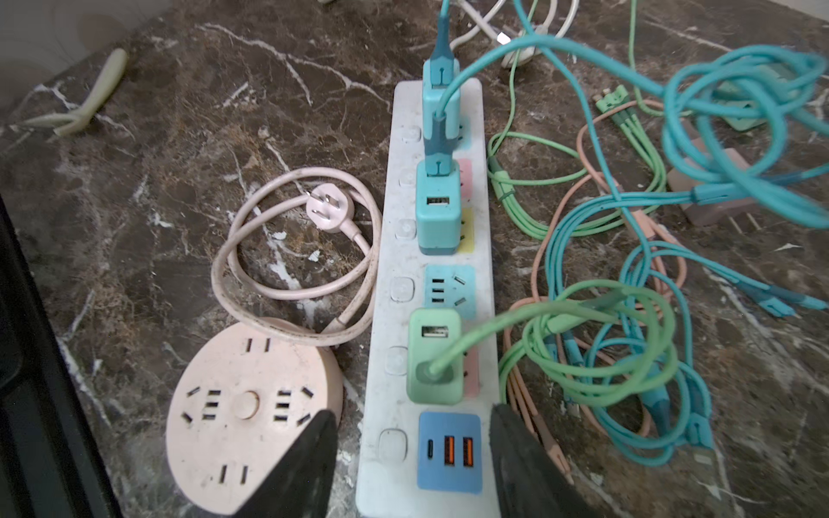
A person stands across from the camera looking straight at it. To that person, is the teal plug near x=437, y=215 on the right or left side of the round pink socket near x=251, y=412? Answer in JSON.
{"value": "left"}
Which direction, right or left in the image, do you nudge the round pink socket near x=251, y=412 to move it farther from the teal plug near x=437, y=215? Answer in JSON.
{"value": "left"}
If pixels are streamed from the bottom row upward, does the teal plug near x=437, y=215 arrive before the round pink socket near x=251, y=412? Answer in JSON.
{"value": "no"}
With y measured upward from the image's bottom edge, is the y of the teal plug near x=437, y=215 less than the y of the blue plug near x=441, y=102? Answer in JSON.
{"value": "yes"}
